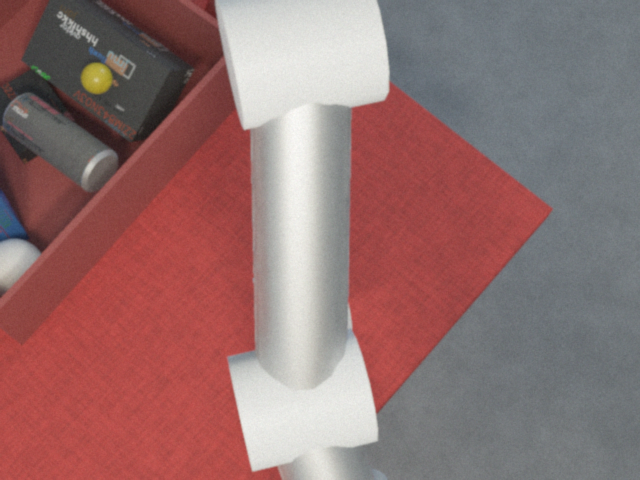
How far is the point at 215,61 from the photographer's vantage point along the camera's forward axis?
1.25m

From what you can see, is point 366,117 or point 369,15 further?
point 366,117

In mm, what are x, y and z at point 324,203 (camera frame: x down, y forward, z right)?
(-20, 590, 3)

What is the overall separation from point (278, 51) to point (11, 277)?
675 millimetres

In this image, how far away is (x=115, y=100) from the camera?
46.98 inches

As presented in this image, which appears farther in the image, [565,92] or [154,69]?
[565,92]

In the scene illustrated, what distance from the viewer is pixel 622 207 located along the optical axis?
1.96 metres

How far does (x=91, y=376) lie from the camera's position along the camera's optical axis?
3.796 feet

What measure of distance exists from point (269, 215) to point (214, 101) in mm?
626

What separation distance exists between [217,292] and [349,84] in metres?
0.66

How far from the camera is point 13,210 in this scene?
1212 millimetres

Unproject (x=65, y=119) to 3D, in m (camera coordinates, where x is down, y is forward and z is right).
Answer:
(-0.133, 1.166, -0.281)

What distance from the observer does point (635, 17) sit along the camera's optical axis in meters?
2.10

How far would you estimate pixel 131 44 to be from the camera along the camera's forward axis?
1174mm

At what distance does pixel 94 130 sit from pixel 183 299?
23.6 cm

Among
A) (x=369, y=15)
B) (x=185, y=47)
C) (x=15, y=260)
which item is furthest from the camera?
(x=185, y=47)

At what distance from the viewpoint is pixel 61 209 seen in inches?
47.96

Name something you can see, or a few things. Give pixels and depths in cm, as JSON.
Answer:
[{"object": "ball", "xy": [96, 78], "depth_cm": 116.1}]
